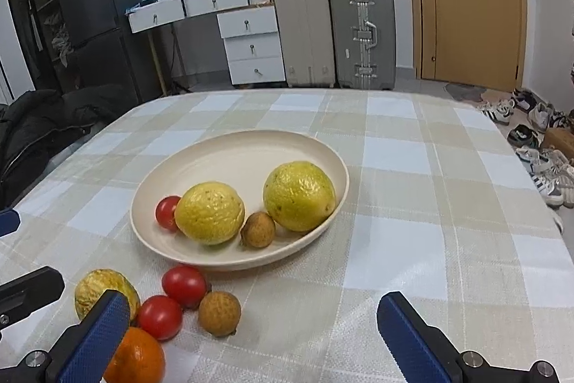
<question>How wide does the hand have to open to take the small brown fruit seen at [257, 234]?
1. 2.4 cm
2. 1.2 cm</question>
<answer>1. 2.4 cm</answer>
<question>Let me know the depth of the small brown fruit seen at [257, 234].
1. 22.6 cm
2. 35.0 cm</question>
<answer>1. 22.6 cm</answer>
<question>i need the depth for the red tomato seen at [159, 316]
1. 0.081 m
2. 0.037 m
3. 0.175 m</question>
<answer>3. 0.175 m</answer>
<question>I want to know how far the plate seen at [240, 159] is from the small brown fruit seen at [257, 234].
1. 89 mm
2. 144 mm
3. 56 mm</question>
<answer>2. 144 mm</answer>
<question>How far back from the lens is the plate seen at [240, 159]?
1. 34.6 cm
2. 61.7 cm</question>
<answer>1. 34.6 cm</answer>
